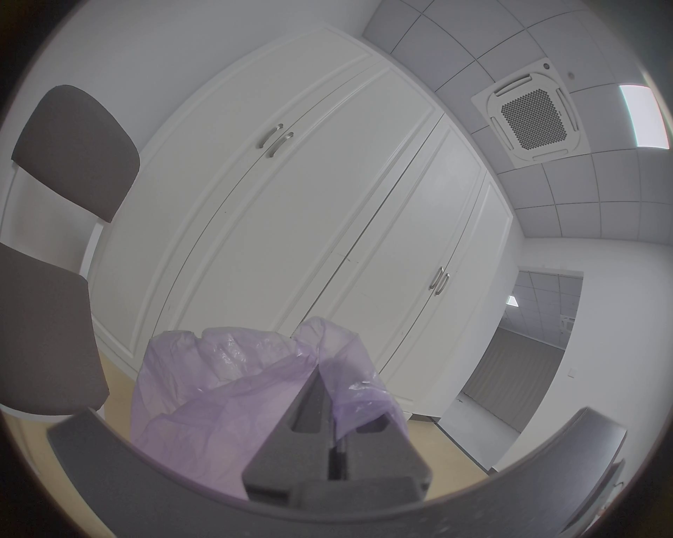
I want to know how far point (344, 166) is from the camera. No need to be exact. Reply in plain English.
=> Roughly 54 centimetres from the viewpoint.
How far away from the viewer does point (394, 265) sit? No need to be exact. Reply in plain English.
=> Point (394, 265) sits about 63 centimetres away.
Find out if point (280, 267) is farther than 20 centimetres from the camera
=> yes
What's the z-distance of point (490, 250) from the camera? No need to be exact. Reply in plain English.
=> About 80 centimetres from the camera.
